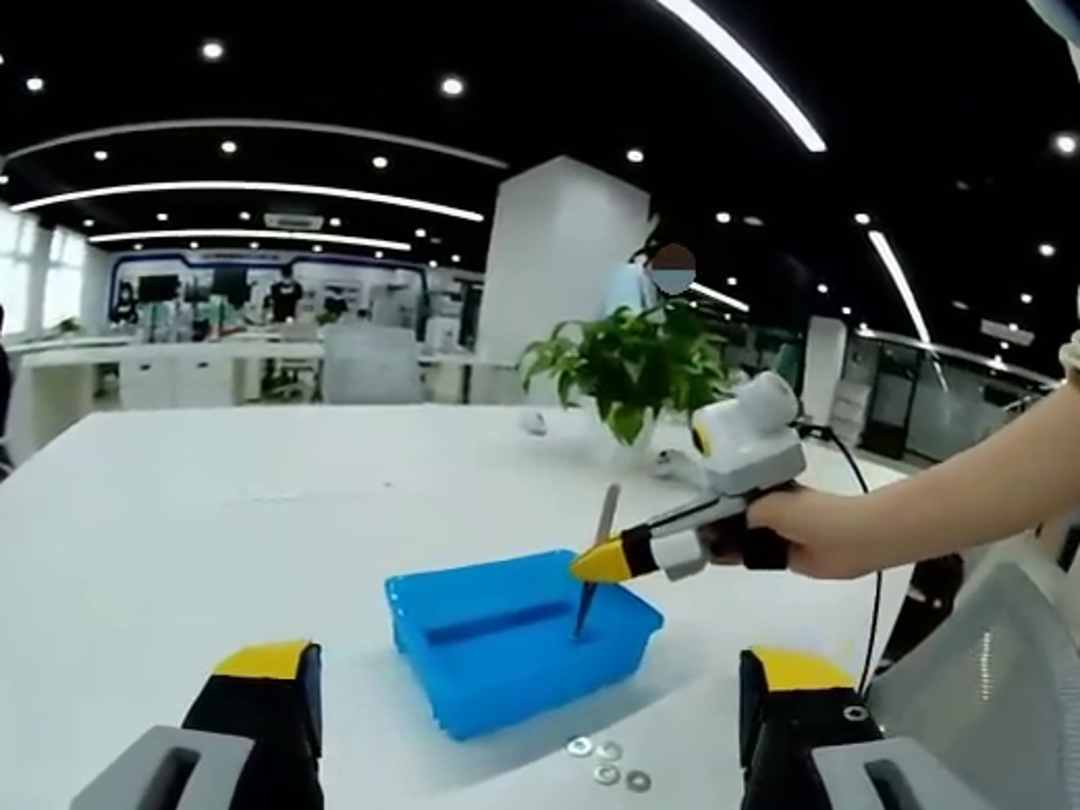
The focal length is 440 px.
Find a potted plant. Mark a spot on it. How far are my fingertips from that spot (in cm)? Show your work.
Where the fingertips would meet: pixel (548, 643), depth ≈ 11.6 cm
Potted plant: pixel (646, 364), depth ≈ 74.0 cm
Ahead = object depth − fingertip depth = 74.0 − 11.6 = 62.4 cm
Right of the fingertips ≈ 18.9 cm
Down from the fingertips ≈ -18.6 cm
Straight-line distance = √(ahead² + right² + down²) = √(62.4² + 18.9² + (-18.6)²) = 67.8 cm
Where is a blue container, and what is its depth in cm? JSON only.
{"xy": [491, 646], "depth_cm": 30.5}
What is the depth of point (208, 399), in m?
1.971
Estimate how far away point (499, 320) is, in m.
3.470
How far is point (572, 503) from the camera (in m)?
0.637
